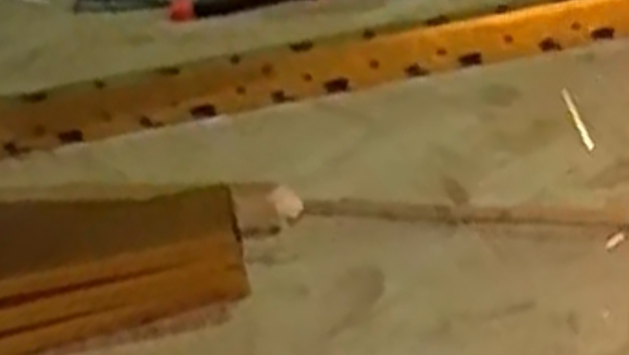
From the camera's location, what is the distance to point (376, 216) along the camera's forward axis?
87.9 centimetres

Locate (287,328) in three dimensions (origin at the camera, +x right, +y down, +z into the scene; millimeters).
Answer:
(-16, 92, 811)

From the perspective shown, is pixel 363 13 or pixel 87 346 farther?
pixel 363 13

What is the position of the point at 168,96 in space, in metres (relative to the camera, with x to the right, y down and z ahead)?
(-0.106, -0.059, 0.968)

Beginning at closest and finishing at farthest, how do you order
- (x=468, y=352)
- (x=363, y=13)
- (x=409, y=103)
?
(x=468, y=352)
(x=409, y=103)
(x=363, y=13)

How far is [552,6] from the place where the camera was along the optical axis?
977 mm

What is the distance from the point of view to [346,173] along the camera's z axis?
0.901m

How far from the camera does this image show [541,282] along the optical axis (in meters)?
0.810

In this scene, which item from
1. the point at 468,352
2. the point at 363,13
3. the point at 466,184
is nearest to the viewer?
the point at 468,352

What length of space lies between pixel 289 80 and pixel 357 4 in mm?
136

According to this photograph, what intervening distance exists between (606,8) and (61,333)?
1.504 feet

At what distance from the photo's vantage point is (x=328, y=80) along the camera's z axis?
96.1cm

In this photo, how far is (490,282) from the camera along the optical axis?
2.673 feet

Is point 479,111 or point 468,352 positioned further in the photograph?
point 479,111

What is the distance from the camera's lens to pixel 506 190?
86.3cm

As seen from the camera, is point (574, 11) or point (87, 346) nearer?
point (87, 346)

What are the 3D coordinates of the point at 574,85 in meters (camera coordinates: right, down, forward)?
(0.180, -0.064, 0.924)

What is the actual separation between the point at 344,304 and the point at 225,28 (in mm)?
341

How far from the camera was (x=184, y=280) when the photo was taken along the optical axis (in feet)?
2.719

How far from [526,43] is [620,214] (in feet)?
0.607

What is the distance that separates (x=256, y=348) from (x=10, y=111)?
31.4cm

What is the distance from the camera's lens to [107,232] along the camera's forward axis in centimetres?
82.8

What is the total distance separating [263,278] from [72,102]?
232mm
